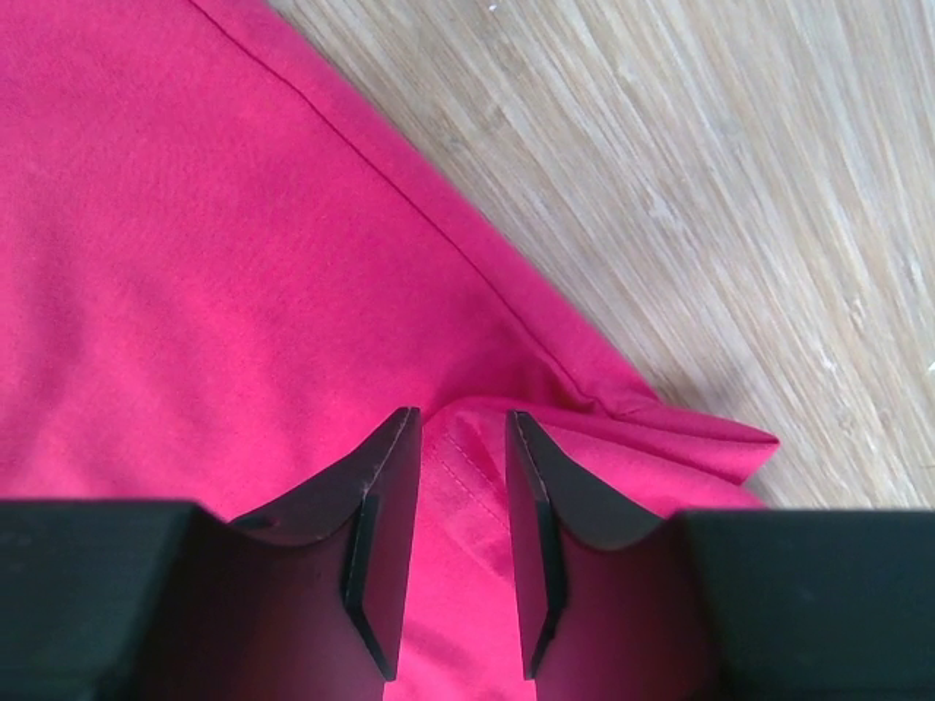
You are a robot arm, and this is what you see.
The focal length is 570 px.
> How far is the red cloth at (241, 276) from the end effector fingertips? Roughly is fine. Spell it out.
Seven centimetres
